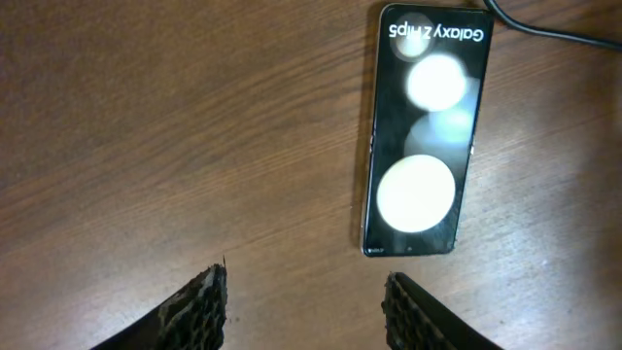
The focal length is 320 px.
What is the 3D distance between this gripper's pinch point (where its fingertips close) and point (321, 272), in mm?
148

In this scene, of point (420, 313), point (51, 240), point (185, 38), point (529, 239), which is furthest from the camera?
point (529, 239)

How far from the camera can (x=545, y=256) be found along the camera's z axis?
25.3 cm

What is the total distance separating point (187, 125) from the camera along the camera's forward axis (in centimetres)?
19.9

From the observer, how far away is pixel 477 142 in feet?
0.722

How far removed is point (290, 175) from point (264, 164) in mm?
18

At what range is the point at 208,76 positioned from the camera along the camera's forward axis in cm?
19.2

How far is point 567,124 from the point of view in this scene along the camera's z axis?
0.222 meters

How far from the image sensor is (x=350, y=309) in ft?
0.819

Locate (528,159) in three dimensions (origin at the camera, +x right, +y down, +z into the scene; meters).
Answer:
(0.157, -0.012, 0.227)

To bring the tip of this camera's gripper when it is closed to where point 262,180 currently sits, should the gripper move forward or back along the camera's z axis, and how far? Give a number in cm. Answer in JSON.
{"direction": "forward", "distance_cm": 11.8}

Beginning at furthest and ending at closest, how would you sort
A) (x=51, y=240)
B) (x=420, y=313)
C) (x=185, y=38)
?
(x=51, y=240)
(x=185, y=38)
(x=420, y=313)

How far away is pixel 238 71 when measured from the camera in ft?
0.633

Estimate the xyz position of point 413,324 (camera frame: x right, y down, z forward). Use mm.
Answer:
(25, 36, 77)

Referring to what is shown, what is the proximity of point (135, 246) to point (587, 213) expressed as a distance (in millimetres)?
341

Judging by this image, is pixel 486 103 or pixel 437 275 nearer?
pixel 486 103

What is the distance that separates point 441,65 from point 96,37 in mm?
206

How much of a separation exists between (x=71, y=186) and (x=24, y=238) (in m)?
0.051

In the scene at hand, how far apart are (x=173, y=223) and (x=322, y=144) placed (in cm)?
11.5

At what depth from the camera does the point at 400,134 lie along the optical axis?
0.206 meters

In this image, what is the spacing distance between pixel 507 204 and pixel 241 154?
0.654 ft

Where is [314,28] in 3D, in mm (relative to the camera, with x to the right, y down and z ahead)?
(1, -89, 190)

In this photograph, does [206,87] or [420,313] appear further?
[206,87]

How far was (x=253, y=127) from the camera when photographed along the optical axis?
203 mm

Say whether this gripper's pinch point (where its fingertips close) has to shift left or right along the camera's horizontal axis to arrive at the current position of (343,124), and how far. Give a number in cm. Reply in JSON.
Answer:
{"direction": "right", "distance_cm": 2.2}

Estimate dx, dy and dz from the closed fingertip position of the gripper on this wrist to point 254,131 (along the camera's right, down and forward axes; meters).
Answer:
(-0.036, -0.062, 0.108)
